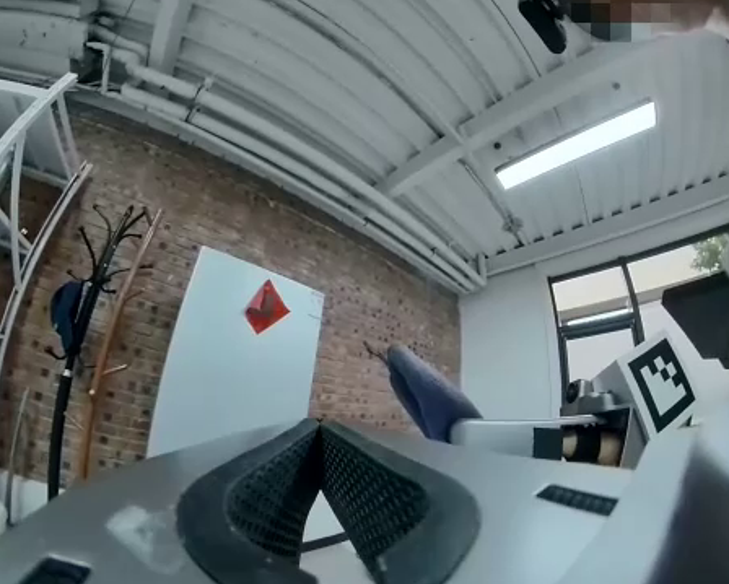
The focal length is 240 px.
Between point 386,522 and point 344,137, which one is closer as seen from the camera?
point 386,522

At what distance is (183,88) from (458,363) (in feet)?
11.966

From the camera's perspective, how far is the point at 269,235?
1.577m

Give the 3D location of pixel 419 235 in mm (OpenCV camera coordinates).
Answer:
(489, -503, 2198)

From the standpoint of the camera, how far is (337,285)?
1.907 m

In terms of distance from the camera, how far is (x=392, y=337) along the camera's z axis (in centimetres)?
223.7

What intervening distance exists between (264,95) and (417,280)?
2.246 meters

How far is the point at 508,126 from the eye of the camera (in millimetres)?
1367

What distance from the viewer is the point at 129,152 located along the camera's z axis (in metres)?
0.972

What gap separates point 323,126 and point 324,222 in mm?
749

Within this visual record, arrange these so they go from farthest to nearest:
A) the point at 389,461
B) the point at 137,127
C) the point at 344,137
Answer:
the point at 344,137, the point at 137,127, the point at 389,461

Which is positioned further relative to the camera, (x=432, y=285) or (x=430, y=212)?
(x=432, y=285)

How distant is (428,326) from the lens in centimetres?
272.4

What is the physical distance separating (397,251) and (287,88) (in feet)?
5.848

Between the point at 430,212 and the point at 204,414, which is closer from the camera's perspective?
the point at 204,414

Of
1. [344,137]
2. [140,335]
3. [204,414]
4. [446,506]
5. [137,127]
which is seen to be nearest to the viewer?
[446,506]

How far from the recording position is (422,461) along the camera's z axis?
7.3 centimetres

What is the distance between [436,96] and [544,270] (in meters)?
2.386

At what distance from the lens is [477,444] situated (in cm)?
14.8

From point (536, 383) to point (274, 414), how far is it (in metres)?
2.834

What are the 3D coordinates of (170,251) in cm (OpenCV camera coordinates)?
(-105.1, -23.8, 108.5)

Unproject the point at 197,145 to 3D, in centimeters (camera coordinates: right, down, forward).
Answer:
(-110.2, -104.2, 131.7)

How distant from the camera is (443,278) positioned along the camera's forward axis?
3101 mm
